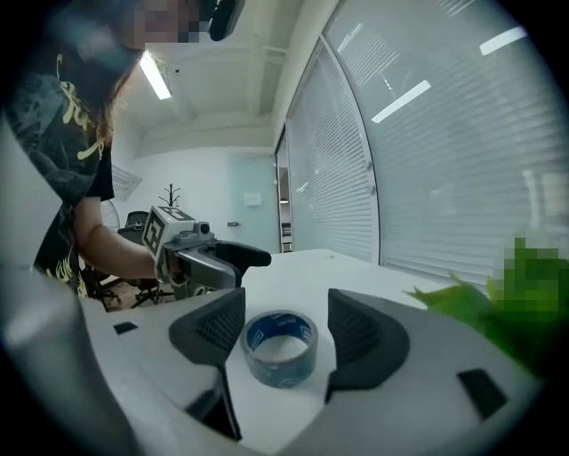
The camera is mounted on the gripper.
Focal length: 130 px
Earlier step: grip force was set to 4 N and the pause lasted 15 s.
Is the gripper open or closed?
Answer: It is open
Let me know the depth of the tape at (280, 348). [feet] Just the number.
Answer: 0.4
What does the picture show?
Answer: A wrist or hand-held camera view shows gripper jaws around a roll of tape on a white table, with a person holding another gripper device in an office with glass partitions and blinds.
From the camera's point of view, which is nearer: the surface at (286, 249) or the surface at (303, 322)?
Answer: surface at (303, 322)
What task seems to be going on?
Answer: The gripper seems to be getting ready to pick up a roll of tape from the table.
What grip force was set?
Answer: 4 N
